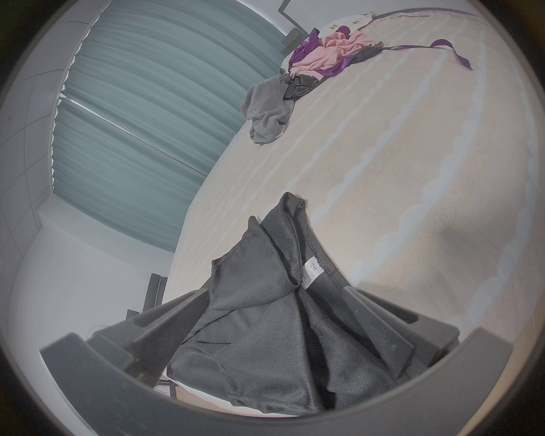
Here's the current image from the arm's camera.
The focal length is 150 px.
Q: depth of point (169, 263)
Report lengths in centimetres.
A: 209.5 centimetres.
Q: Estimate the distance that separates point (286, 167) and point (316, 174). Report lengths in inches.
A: 3.1 inches.
